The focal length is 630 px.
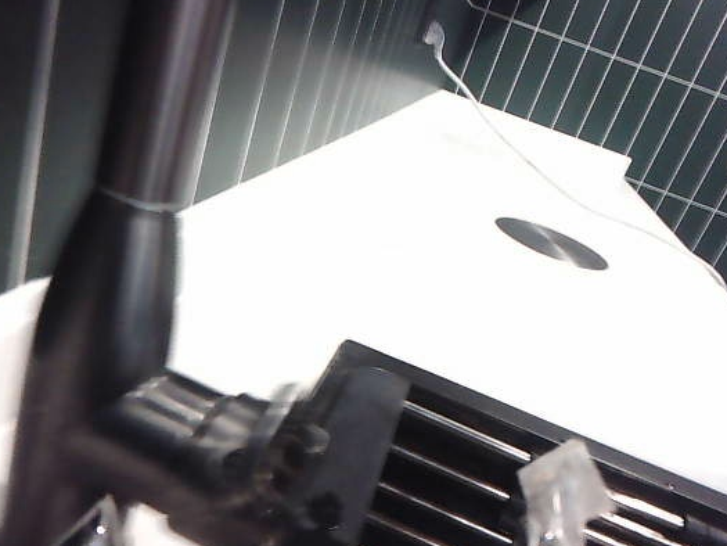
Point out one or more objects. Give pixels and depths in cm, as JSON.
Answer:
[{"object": "faucet", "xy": [143, 232], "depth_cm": 16.4}, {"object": "white counter", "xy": [470, 290], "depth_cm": 60.9}, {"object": "round grey disc", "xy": [550, 243], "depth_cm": 88.1}, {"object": "sink", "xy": [499, 510], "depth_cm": 39.9}]

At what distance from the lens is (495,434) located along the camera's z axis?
399 mm

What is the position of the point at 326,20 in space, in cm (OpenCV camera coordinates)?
(-3.1, -21.2, 53.6)

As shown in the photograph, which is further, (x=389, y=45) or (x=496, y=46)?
(x=496, y=46)

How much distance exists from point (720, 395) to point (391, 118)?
82.7 centimetres

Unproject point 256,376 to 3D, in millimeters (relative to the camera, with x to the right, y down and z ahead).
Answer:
(-62, 60, 363)

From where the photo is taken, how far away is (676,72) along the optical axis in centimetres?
185.9

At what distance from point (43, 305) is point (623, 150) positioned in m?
2.029

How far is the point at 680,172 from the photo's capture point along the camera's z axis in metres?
1.946

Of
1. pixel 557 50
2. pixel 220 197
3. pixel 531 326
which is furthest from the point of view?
pixel 557 50

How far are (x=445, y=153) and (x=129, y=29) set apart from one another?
1.128m

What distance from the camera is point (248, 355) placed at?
1.247ft

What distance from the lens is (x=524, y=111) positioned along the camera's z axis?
196.0 cm

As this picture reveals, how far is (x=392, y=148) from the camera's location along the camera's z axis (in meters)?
1.088

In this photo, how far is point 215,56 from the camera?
0.523 ft

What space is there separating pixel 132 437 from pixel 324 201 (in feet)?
1.818

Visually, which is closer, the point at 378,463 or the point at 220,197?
the point at 378,463

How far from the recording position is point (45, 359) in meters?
0.171
